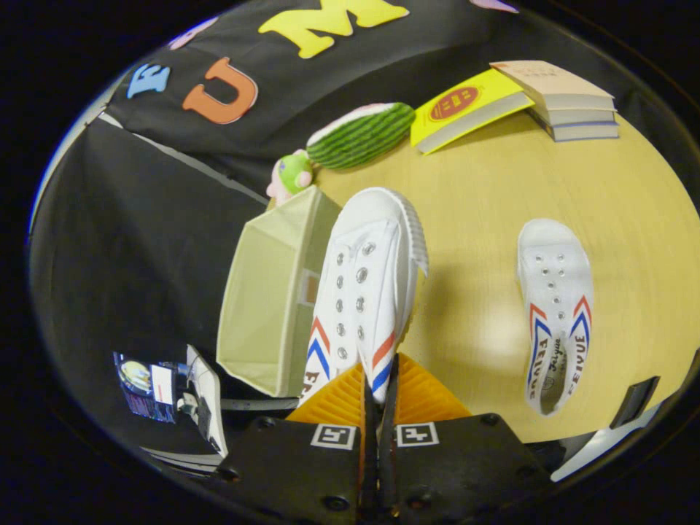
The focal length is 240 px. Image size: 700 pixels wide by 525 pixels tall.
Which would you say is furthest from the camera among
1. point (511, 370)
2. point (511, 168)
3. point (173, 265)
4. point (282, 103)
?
point (173, 265)

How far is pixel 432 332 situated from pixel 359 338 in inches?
8.45

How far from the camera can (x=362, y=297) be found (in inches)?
4.88

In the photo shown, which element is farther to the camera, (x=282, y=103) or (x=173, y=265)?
(x=173, y=265)

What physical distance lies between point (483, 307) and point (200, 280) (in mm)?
1200

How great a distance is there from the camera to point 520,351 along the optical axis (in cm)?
20.7

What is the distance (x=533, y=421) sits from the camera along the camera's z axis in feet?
0.498

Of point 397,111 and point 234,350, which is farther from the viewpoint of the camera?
point 397,111

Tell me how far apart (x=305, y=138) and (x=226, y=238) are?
68.8 centimetres

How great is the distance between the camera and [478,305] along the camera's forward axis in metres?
0.266

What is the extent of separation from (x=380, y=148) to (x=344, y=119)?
0.395 feet

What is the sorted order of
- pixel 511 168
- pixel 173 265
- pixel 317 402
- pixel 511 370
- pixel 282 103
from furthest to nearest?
pixel 173 265
pixel 282 103
pixel 511 168
pixel 511 370
pixel 317 402

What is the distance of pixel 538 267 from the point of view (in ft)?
0.617

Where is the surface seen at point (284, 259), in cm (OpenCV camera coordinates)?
(-13.3, -0.8, 46.8)

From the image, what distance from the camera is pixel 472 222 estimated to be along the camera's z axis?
12.35 inches

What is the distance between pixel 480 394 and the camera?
216mm

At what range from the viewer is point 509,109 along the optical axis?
25.0cm

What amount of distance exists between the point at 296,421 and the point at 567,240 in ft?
0.936

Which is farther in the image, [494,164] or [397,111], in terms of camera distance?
[397,111]

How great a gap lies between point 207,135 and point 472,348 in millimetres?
1318

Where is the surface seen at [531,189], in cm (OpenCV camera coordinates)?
(26.0, -12.9, 26.0)

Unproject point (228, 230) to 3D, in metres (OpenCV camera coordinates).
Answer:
(-0.647, -0.200, 1.145)

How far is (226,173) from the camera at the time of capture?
1127 millimetres
